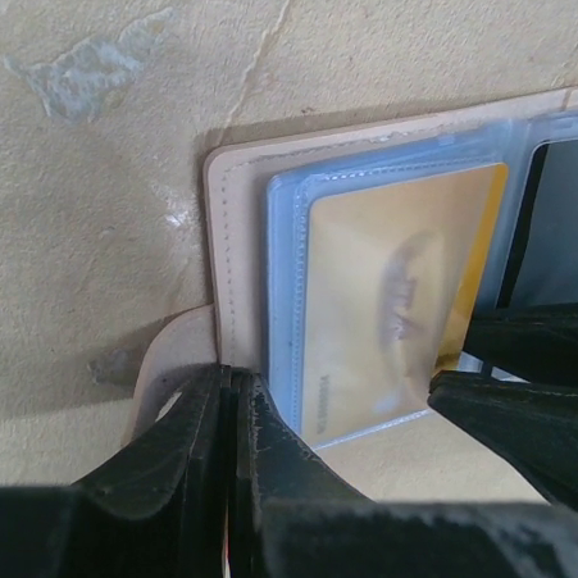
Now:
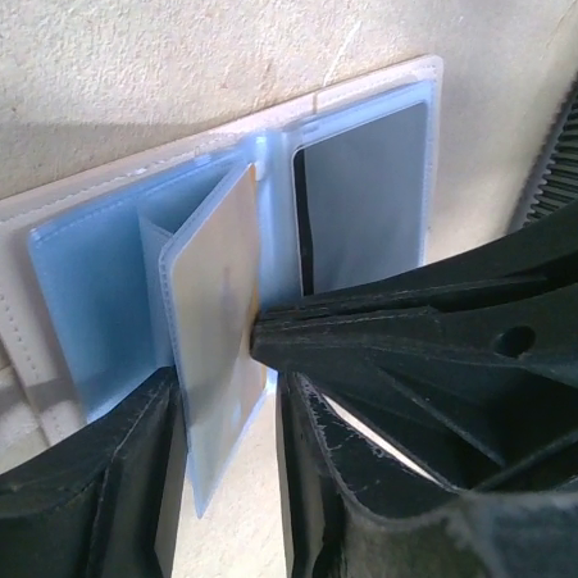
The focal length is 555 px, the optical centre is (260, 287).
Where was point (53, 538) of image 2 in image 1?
on the gripper
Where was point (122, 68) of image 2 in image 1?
[449, 30]
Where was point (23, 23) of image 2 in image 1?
out of view
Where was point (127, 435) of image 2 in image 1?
on the gripper
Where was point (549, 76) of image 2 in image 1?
out of view
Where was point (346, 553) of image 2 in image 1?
on the gripper
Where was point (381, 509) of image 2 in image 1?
on the gripper
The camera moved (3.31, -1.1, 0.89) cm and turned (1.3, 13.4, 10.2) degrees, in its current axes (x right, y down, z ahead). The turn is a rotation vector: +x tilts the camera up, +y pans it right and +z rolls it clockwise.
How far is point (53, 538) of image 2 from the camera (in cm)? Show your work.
Match in image 1: it moves with the camera, so can't triangulate
Estimated depth: about 5.8 cm
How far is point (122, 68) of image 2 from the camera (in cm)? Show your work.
Match in image 1: (449, 30)
Lens distortion: small
Corrected for the turn = (449, 30) rotated by (-1.3, -13.4, -10.2) degrees = (268, 38)
Shift in x = 268 - 122 = 146 px
Pixels from centre = 268 - 260 = 8 px
Depth = (focal length * move right - pixels from centre * move ahead) / shift = (555 * 3.31 - 8 * 0.89) / 146 = (1837.05 - 7.12) / 146 = 1829.93 / 146 = 12.5 cm
